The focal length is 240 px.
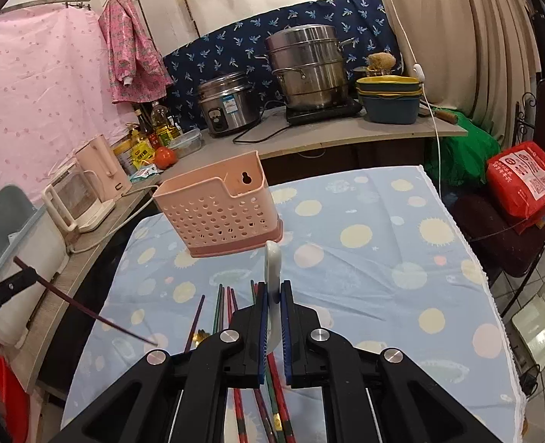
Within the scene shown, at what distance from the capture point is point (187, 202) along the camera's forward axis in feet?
1.170

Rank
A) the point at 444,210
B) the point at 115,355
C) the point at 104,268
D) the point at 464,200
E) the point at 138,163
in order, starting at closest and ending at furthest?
the point at 115,355 → the point at 444,210 → the point at 104,268 → the point at 464,200 → the point at 138,163

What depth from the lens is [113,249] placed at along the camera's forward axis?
660 mm

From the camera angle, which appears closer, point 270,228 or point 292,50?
point 270,228

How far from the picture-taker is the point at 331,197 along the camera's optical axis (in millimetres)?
458

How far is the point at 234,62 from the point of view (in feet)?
3.208

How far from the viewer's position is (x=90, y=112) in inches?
31.50

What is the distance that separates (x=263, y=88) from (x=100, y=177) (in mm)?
873

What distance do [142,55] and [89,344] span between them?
4.042 feet

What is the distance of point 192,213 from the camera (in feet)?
1.218

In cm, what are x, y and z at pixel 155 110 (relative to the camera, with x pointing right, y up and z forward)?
(-55.4, 52.9, 93.6)

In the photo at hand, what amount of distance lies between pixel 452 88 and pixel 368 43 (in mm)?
445

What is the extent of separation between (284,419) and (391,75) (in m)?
1.088

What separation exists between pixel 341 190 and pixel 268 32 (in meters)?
0.941

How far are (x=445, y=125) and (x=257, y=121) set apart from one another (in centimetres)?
75.4

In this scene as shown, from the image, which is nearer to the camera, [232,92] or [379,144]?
[379,144]

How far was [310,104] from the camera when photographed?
77.2 cm

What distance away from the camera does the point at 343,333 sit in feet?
0.796

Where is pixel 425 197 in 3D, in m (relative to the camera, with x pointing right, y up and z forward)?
(0.289, 0.049, 0.381)

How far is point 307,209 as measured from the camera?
17.55 inches

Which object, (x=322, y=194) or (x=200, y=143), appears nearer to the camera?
(x=322, y=194)

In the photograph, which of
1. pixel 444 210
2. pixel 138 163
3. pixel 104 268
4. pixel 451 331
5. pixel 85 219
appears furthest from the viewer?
pixel 138 163

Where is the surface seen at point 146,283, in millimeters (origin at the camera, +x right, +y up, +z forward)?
(-253, -122, 416)
